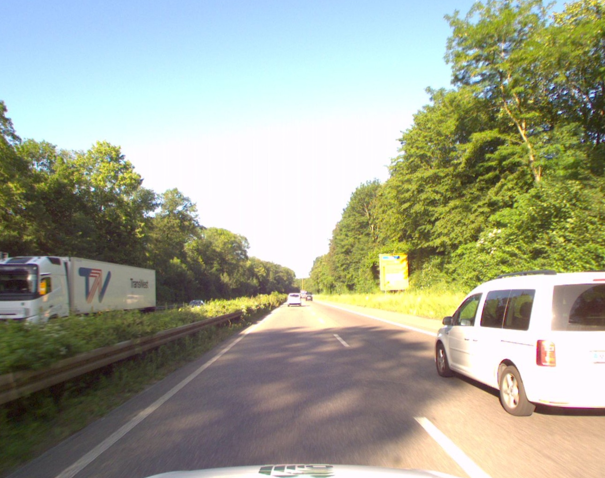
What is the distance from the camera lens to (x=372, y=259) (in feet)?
203

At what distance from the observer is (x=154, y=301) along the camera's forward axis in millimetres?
35140

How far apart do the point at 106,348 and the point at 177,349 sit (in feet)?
12.6

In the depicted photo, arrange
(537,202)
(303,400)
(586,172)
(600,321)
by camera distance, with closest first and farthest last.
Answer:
1. (600,321)
2. (303,400)
3. (586,172)
4. (537,202)

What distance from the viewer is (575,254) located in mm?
19824

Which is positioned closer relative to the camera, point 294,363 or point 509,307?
point 509,307

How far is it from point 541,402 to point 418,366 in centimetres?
443

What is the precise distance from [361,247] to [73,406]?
75.0 m

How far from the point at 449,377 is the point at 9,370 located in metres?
6.87

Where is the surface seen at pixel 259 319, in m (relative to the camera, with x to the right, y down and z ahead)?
(-2.75, 5.14, 28.29)

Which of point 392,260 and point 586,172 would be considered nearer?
point 586,172

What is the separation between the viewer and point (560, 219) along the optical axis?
2164cm

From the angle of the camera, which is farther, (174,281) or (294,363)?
(174,281)

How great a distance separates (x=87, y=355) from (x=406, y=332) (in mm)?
13698

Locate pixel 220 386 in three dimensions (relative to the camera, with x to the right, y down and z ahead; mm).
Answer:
(-1406, 2485, 7482)

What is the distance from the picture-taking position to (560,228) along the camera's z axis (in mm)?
21700

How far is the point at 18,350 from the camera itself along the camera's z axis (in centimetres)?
494

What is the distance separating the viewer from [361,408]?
19.6 ft

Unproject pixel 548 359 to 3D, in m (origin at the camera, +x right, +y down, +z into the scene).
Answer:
(2.65, 1.30, 4.85)

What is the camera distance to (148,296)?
3357 centimetres

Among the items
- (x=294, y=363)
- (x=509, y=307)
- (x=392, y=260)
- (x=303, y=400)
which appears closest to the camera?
(x=509, y=307)

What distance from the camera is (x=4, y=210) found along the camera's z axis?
3807cm

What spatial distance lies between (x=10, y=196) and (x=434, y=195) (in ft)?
108
